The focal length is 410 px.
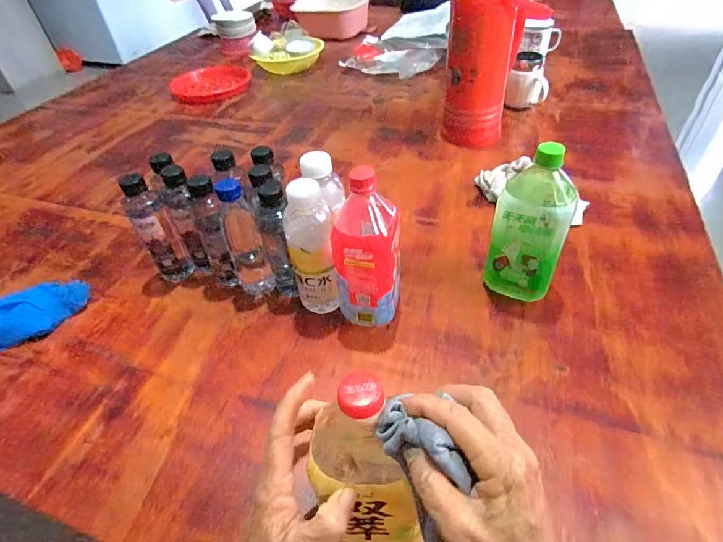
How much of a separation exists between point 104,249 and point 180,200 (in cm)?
27.4

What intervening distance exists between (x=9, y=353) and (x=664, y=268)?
961mm

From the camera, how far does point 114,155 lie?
40.75 inches

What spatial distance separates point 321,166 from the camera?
0.529 metres

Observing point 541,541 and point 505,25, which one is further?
point 505,25

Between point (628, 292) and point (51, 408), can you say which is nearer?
point (51, 408)

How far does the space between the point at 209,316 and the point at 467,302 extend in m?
0.376

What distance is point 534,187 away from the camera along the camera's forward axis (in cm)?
48.2

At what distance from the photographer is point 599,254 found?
2.111 feet

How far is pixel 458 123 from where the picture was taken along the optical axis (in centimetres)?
89.4

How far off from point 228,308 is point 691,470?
1.914 ft

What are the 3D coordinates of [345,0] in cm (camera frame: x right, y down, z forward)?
(-6.1, -104.5, 159.1)

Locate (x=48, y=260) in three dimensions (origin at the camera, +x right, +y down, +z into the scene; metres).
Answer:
(-0.579, -0.020, 0.762)

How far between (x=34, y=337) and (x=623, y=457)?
2.556 feet

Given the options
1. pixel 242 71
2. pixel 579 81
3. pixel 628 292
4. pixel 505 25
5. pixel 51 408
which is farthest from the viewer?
pixel 242 71

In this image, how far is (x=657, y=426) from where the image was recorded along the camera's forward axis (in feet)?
1.464

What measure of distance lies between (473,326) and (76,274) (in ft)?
2.166

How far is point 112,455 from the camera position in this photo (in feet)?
1.534

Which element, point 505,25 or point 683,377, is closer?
point 683,377

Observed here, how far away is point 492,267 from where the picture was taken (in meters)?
0.572

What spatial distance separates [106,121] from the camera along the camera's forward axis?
1.183 m

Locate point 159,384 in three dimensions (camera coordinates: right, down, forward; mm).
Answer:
(-260, 146, 528)

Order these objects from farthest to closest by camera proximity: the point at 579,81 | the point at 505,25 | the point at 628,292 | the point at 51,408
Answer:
1. the point at 579,81
2. the point at 505,25
3. the point at 628,292
4. the point at 51,408
